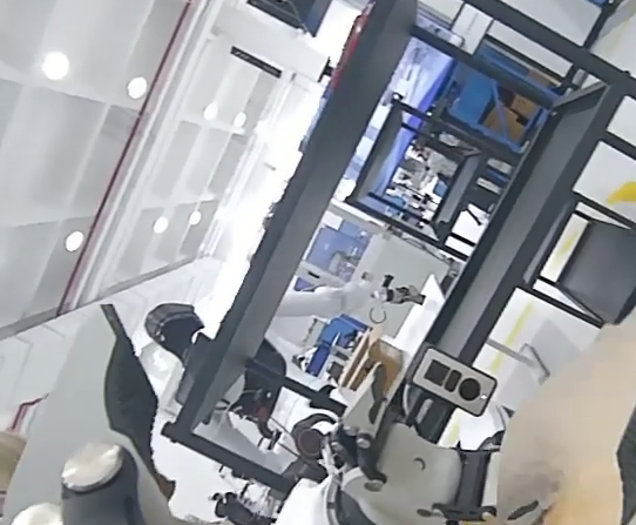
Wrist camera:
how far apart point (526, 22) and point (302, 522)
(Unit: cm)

59.2 centimetres

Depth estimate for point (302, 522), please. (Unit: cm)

45.2 centimetres

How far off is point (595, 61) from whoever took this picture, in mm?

647 millimetres

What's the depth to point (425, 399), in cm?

41.5 centimetres

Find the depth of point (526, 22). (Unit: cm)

65.7 centimetres

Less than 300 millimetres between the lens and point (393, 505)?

no

